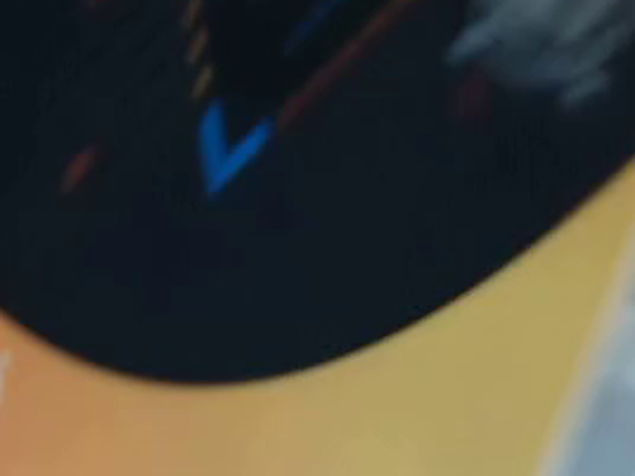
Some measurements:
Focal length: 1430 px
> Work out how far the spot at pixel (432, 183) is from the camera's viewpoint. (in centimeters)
15.1 cm
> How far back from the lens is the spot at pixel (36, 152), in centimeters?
16.3 cm
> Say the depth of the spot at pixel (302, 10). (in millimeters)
153 mm
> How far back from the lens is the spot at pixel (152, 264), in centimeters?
16.1 cm
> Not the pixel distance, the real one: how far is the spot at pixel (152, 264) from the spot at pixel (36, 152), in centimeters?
1.9 cm
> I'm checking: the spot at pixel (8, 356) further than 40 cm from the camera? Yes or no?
No
